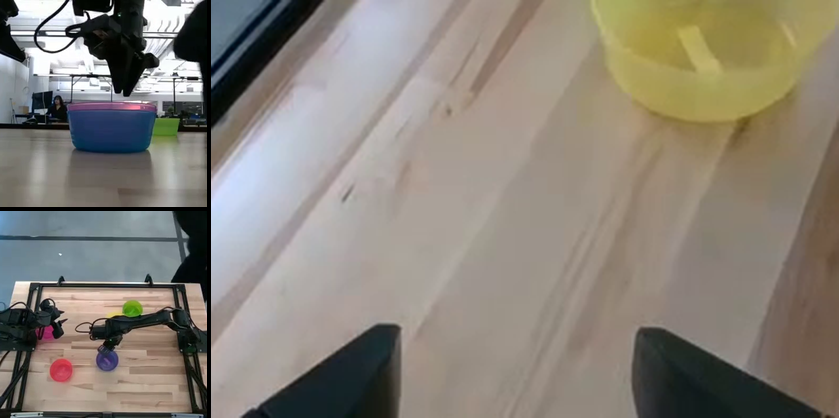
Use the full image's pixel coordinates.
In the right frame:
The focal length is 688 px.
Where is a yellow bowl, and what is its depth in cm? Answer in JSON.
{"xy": [717, 13], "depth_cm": 38.0}
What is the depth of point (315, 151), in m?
0.39
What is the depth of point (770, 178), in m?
0.33
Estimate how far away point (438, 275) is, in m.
0.33
